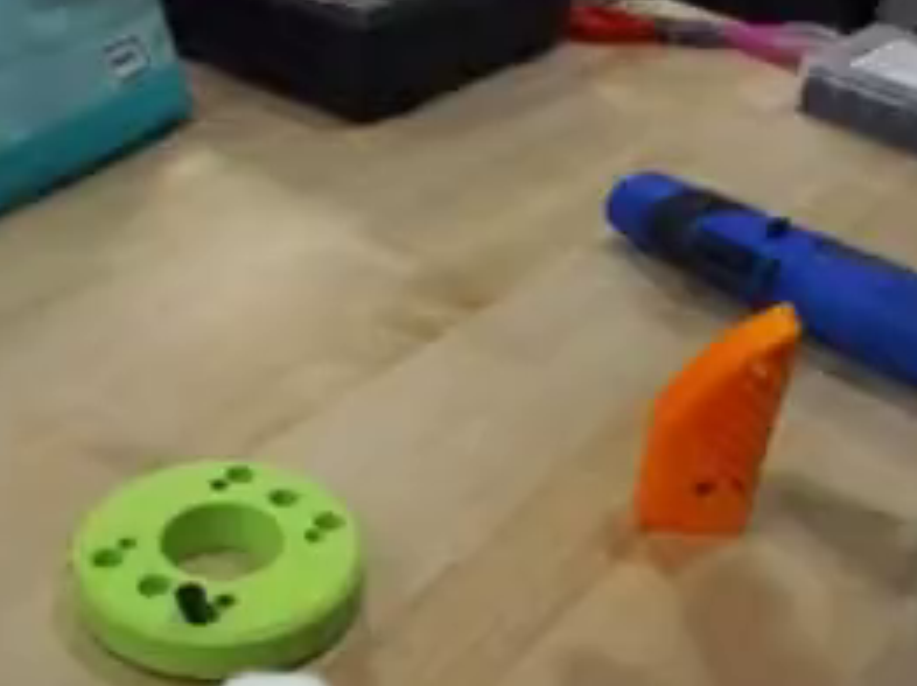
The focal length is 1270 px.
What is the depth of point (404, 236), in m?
0.619
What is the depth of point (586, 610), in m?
0.426
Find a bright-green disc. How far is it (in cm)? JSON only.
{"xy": [215, 547], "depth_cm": 41.8}
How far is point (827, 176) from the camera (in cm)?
75.7
